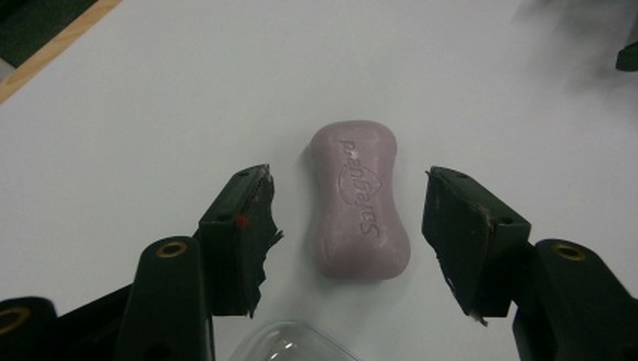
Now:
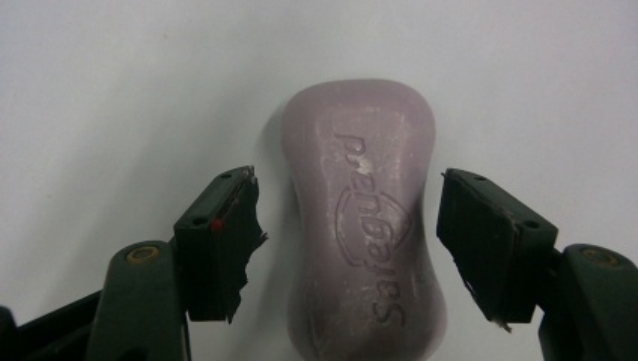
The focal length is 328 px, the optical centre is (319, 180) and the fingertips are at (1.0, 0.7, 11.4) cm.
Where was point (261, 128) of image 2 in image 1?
[298, 155]
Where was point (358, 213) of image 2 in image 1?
[351, 177]
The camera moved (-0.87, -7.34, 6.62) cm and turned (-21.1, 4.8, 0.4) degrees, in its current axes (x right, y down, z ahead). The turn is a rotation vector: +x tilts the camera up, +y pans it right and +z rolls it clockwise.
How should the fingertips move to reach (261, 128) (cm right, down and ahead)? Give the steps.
Same point in image 1: (298, 155)
Lens distortion: small
With the camera's turn undone = (298, 155) rotated by (21.1, -4.8, -0.4) degrees = (266, 23)
Disparity in y = 23 - 128 = -105 px
Pixels from centre = 23 - 180 = -157 px
Depth = (focal length * move down - pixels from centre * move ahead) / disparity = (328 * (-7.34) - (-157) * 6.62) / (-105) = (-2407.52 - (-1039.34)) / (-105) = -1368.18 / (-105) = 13.0 cm
Right of the camera = (x - centre x) * depth / focal length = (261 - 319) * 13.0 / 328 = -2.3 cm
Down from the camera = (y - centre y) * depth / focal length = (128 - 180) * 13.0 / 328 = -2.1 cm
Offset = (right, down, depth) - fingertips = (-2.3, -2.1, 13.0) - (1.0, 0.7, 11.4) = (-3.3, -2.8, 1.6) cm
Would closing now pinch that exact spot? no
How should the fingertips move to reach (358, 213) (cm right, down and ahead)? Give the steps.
Same point in image 1: (351, 177)
Lens distortion: small
With the camera's turn undone = (351, 177) rotated by (21.1, -4.8, -0.4) degrees = (324, 50)
Disparity in y = 50 - 213 = -163 px
Pixels from centre = 50 - 180 = -130 px
Depth = (focal length * move down - pixels from centre * move ahead) / disparity = (328 * (-7.34) - (-130) * 6.62) / (-163) = (-2407.52 - (-860.6)) / (-163) = -1546.92 / (-163) = 9.5 cm
Right of the camera = (x - centre x) * depth / focal length = (358 - 319) * 9.5 / 328 = 1.1 cm
Down from the camera = (y - centre y) * depth / focal length = (213 - 180) * 9.5 / 328 = 1.0 cm
Offset = (right, down, depth) - fingertips = (1.1, 1.0, 9.5) - (1.0, 0.7, 11.4) = (0.1, 0.3, -1.9) cm
Would closing now pinch that exact spot? yes
